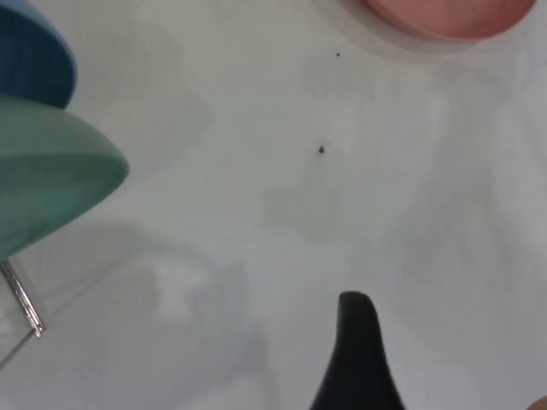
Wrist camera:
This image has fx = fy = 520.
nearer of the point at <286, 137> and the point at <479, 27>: The point at <286, 137>.
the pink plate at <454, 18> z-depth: 38.2 centimeters.
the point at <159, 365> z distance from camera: 28.9 centimeters.
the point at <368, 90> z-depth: 35.4 centimeters.
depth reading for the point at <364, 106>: 35.2 centimeters.
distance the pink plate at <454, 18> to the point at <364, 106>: 10.2 centimeters.
